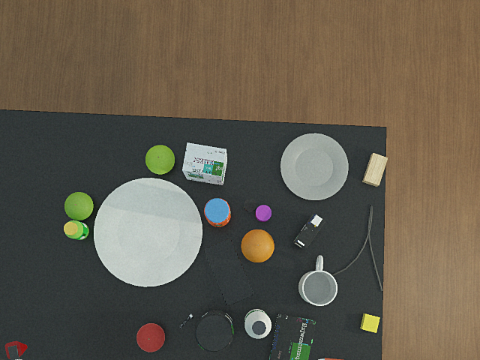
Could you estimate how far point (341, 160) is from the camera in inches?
72.80

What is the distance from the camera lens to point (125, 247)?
182.9 cm

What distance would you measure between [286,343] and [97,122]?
72.1 centimetres

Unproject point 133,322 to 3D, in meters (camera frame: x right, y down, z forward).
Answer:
(-0.259, 0.347, 1.810)

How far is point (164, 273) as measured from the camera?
1813mm

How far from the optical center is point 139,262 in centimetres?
182.4

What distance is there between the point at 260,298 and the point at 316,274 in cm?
14.8

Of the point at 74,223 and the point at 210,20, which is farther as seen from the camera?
the point at 210,20

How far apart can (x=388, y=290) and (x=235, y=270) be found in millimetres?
854

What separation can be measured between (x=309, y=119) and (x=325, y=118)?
0.06m

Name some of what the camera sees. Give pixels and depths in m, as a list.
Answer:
- box (205, 163): 1.698 m
- bottle (76, 229): 1.728 m

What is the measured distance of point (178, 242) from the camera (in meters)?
1.83

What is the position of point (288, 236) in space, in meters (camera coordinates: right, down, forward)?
(0.120, 0.140, 1.837)

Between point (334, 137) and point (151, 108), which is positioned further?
point (151, 108)

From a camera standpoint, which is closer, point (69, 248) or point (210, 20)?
point (69, 248)

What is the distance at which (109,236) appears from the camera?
1828 mm

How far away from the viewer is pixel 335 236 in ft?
6.03

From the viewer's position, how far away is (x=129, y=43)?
2600 mm
